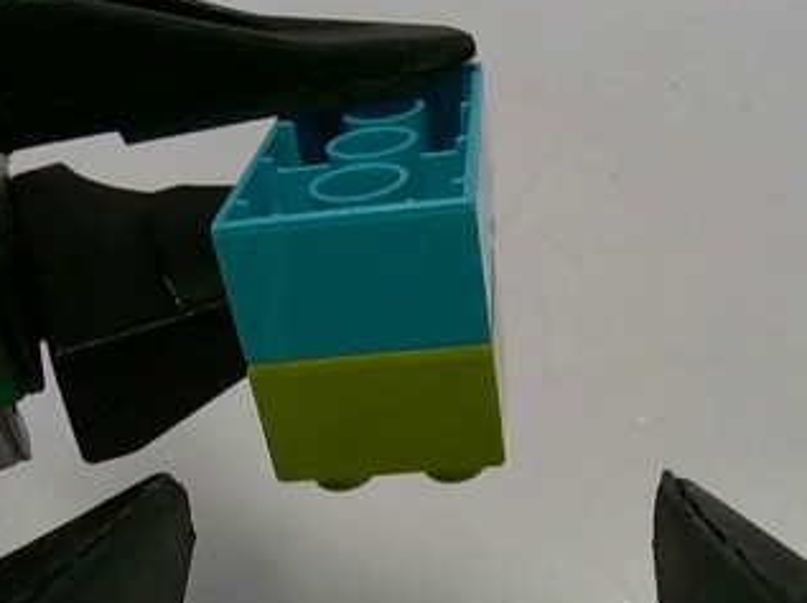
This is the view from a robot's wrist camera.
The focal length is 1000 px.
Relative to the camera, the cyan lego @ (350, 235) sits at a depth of 4.6 inches.
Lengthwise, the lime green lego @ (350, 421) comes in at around 1.2 inches.
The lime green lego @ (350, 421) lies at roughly 5.1 inches from the camera.
